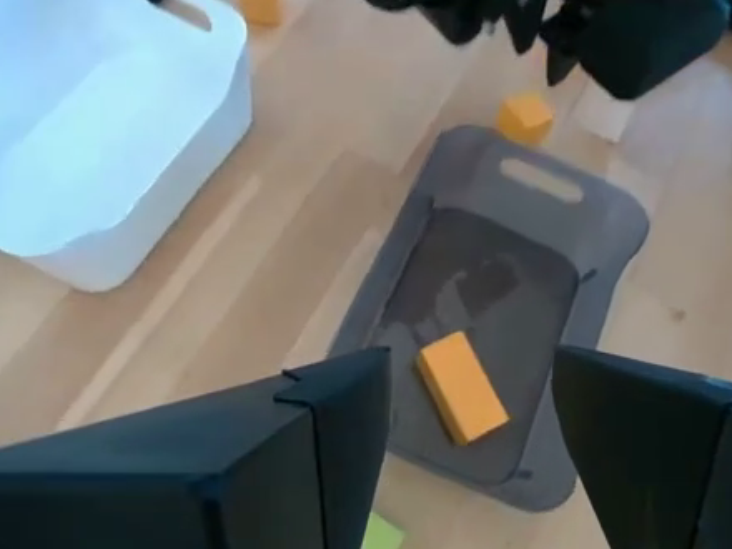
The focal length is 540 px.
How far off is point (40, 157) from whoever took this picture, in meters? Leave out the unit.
0.398
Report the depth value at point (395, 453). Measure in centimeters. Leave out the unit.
33.1
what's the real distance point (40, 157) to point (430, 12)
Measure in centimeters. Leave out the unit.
29.8
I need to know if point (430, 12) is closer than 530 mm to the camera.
yes
